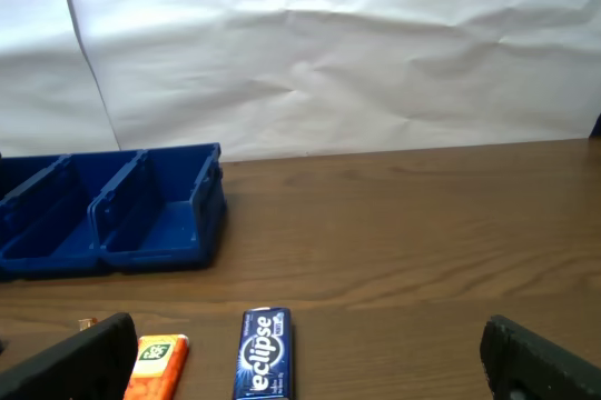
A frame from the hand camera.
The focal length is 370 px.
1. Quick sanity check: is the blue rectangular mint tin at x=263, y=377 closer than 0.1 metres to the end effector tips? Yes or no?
No.
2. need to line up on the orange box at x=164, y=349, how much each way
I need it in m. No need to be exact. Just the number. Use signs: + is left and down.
(0.12, 0.16)
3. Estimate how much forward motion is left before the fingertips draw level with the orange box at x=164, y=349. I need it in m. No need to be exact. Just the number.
0.12
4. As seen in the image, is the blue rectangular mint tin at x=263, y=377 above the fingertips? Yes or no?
No.
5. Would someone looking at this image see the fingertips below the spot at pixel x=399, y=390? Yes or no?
No.
